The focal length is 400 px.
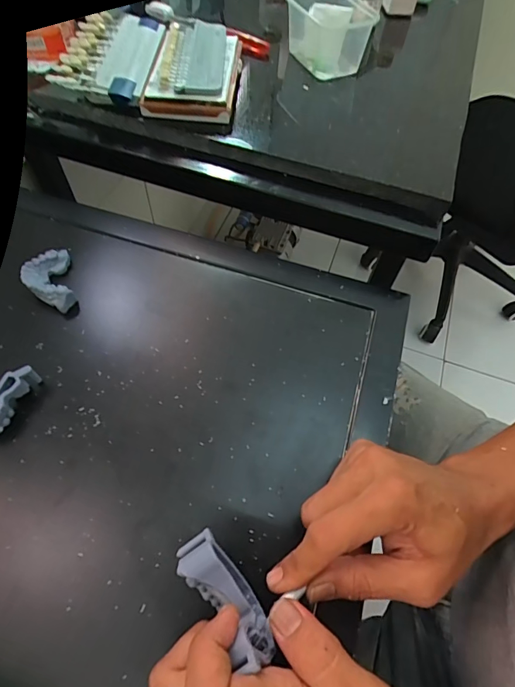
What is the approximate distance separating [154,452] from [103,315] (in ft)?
0.48

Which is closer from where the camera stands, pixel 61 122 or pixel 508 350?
pixel 61 122

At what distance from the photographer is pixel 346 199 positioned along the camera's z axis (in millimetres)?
420

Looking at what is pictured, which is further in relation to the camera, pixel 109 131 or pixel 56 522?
pixel 109 131

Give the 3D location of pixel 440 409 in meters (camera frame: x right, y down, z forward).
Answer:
(0.225, 0.082, 0.496)

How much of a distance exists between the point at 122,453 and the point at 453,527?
0.785 feet

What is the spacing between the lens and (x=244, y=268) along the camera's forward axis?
0.42 metres

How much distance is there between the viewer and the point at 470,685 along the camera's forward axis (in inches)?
11.31

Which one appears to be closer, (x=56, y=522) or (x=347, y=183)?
(x=56, y=522)

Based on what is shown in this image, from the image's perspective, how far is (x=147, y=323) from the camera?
1.251ft

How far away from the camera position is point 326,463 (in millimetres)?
326

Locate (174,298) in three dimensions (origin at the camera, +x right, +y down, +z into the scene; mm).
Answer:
(-82, -45, 397)

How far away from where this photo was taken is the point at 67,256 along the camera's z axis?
1.342 feet

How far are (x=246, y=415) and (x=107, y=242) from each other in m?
0.24

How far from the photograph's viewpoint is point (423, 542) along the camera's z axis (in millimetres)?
231

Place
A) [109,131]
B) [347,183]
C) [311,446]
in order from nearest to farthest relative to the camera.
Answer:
[311,446]
[347,183]
[109,131]

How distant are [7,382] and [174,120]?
1.013 feet

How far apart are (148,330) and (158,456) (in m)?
0.12

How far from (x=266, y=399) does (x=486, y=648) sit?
235mm

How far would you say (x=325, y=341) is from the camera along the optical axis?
38.6cm

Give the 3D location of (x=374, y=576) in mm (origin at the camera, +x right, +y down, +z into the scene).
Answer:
(68, 135, 234)

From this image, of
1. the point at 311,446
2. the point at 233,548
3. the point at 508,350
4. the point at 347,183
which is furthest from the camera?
the point at 508,350

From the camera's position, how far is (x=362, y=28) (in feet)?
1.54
